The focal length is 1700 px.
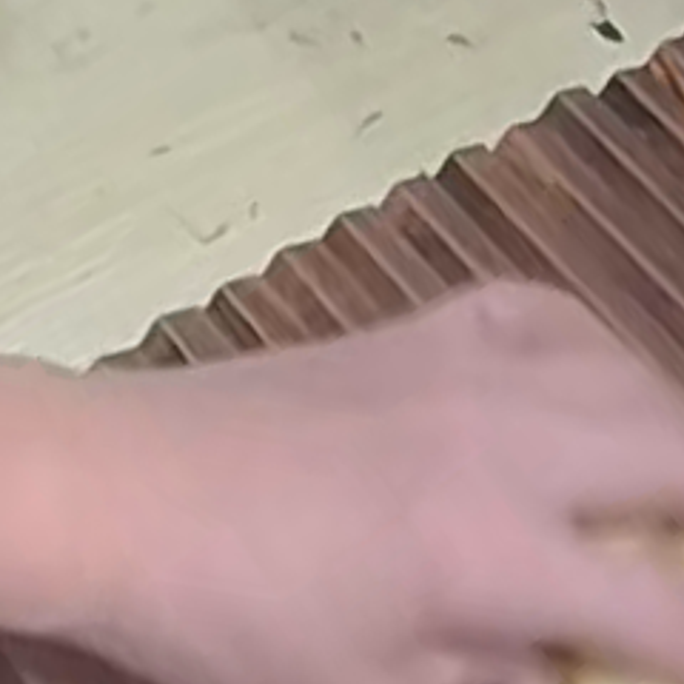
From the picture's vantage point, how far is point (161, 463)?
318 millimetres

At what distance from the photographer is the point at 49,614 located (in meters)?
0.317

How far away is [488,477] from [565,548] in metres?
0.020

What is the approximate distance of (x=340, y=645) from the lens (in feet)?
1.048

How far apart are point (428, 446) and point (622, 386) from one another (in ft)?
0.180

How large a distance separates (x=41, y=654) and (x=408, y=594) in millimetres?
123

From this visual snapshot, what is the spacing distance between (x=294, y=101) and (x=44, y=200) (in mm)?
85

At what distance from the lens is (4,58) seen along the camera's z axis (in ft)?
1.781

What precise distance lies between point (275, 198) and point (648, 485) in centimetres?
21.3

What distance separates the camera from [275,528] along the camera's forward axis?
1.034 feet

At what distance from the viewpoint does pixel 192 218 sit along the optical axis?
519mm

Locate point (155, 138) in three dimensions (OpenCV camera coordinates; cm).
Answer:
(-5.9, -6.4, 53.1)

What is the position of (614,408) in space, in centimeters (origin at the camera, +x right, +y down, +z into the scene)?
(5.5, 1.3, 34.4)

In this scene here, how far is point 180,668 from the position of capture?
322 millimetres

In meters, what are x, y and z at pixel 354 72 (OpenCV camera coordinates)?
(0.004, -0.087, 0.544)

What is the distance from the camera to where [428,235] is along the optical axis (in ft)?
1.491

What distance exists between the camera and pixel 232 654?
320 millimetres
